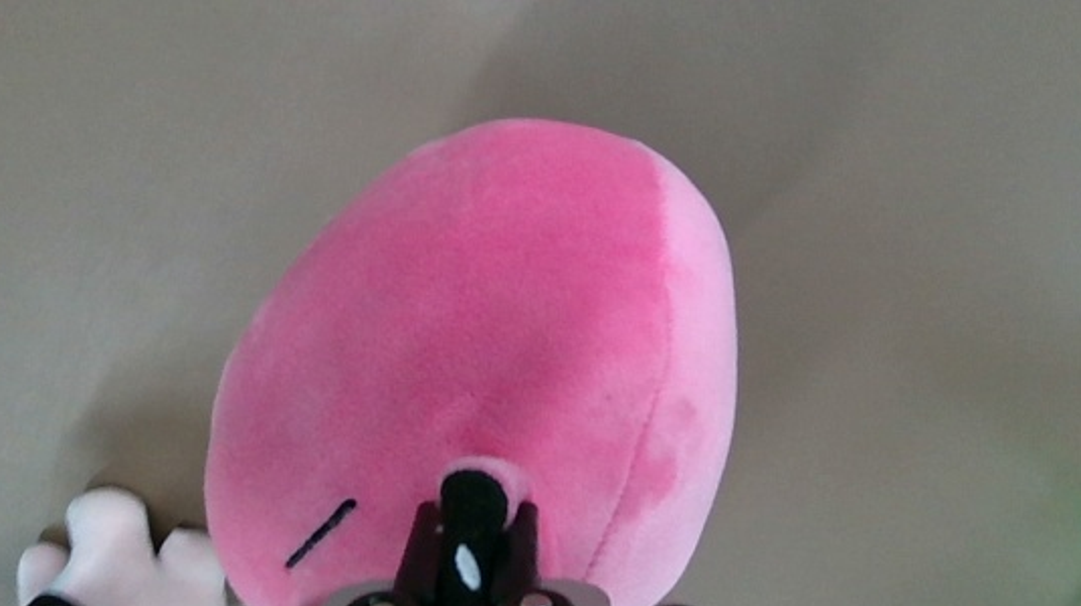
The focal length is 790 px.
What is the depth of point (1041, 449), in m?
0.48
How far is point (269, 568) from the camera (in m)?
0.18
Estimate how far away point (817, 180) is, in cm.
40.9
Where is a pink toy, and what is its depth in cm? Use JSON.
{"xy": [512, 316], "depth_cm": 17.9}
